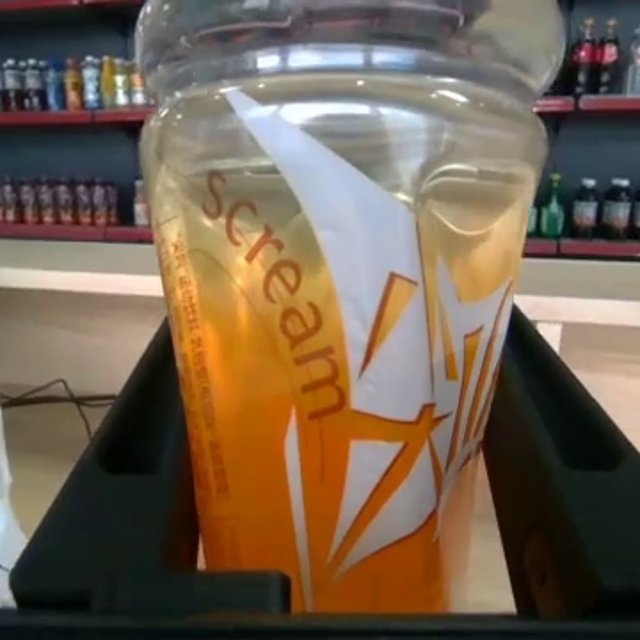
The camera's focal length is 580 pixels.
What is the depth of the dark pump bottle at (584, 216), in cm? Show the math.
Real size ≈ 16.6 cm
Endpoints: (584, 178), (584, 237)
Apparent size = 237 − 178 = 59 px
Depth = focal length × real size ÷ apparent size = 580 × 16.6 ÷ 59 = 163.2 cm
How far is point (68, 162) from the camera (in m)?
2.043
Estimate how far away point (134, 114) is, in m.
1.799
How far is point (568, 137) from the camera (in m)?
1.714
